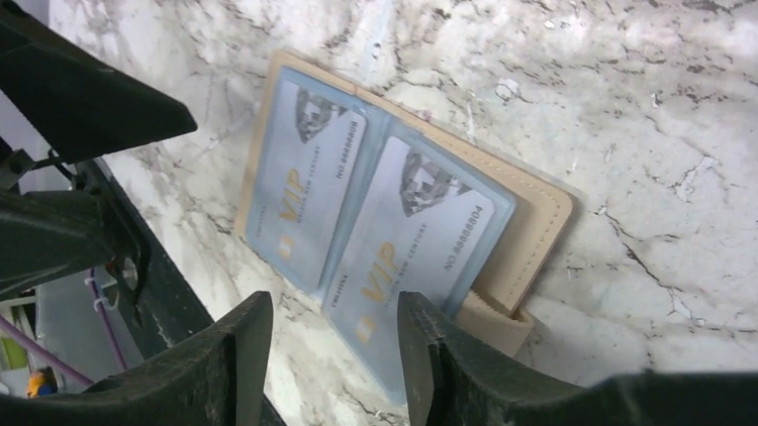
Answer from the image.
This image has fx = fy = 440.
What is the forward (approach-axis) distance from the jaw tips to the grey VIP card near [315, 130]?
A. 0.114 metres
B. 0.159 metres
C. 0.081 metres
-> C
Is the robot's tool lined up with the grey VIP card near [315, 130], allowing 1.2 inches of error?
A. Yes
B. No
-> A
